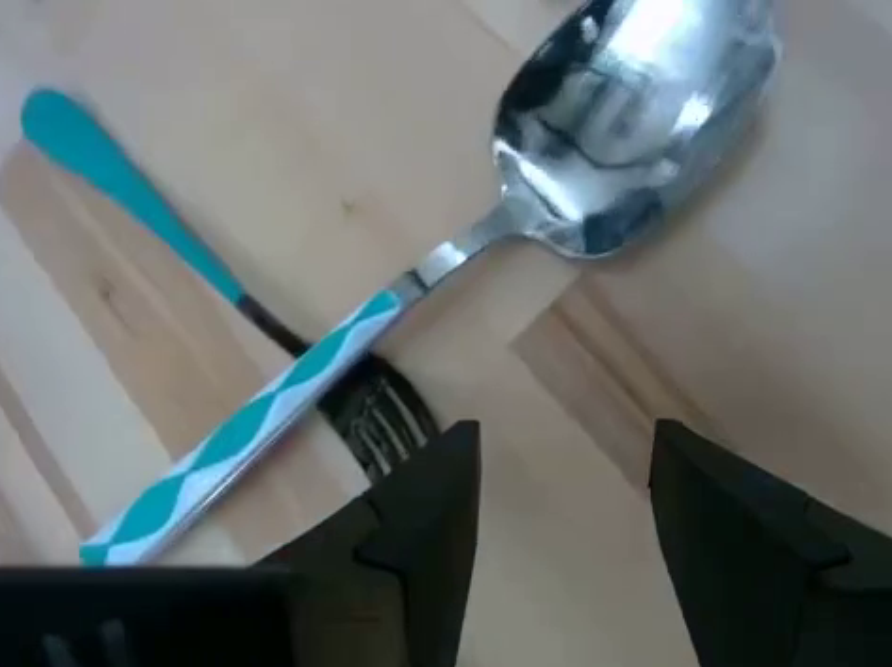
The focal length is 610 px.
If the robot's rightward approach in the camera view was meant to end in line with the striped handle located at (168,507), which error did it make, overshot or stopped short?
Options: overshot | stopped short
overshot
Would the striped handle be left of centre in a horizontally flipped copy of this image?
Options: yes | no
no
